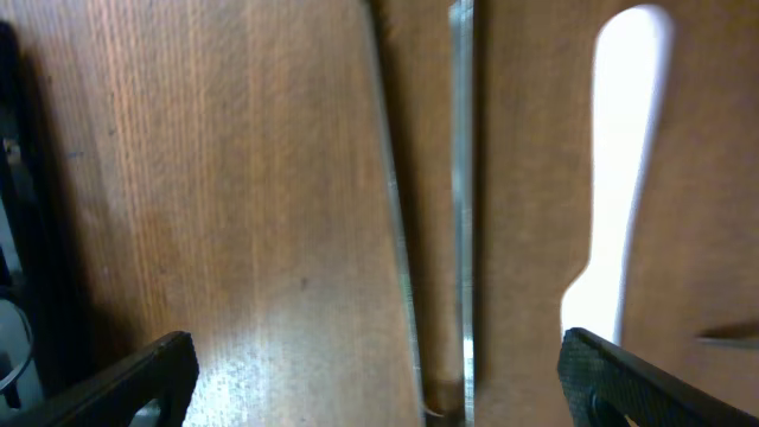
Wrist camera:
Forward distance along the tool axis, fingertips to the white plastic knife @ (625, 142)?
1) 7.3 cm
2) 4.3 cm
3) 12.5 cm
1)

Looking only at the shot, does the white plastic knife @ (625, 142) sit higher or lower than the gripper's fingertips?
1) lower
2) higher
2)

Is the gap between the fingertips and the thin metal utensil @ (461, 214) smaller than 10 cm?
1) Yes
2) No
1)

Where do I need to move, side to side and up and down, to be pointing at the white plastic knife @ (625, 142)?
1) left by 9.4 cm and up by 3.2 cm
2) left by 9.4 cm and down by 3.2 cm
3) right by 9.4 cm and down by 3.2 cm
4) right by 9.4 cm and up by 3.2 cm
4)

